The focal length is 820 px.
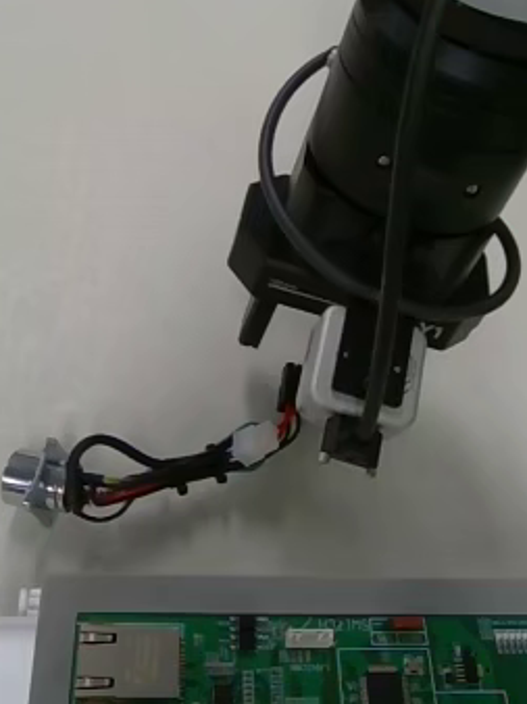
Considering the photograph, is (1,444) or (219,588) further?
(1,444)

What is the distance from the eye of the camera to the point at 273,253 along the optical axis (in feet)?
1.155

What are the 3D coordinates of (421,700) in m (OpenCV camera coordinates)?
(0.042, 0.092, 0.230)

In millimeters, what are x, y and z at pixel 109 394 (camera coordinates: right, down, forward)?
(-82, 22, 444)

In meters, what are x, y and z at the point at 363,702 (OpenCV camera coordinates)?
(0.026, 0.091, 0.227)

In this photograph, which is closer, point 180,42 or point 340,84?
point 340,84

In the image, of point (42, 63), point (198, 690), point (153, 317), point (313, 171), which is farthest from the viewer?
point (42, 63)

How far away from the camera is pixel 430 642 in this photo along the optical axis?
23.8 cm

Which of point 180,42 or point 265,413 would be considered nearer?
point 265,413

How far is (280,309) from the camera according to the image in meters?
0.490

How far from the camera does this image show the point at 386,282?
0.286 meters

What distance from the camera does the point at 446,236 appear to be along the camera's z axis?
0.321 metres

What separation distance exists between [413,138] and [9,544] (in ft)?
0.880

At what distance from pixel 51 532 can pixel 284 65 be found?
0.371 metres

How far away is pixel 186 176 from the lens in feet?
1.712

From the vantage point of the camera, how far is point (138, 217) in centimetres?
50.0

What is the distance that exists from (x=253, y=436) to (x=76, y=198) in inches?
7.91

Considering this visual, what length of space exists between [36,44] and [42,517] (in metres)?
0.337

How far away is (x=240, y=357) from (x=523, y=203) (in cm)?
24.2

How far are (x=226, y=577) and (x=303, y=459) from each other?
8.29 inches

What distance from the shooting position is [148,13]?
593mm

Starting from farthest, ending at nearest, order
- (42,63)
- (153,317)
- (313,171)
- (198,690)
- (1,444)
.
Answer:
(42,63)
(153,317)
(1,444)
(313,171)
(198,690)

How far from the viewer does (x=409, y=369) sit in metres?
0.315
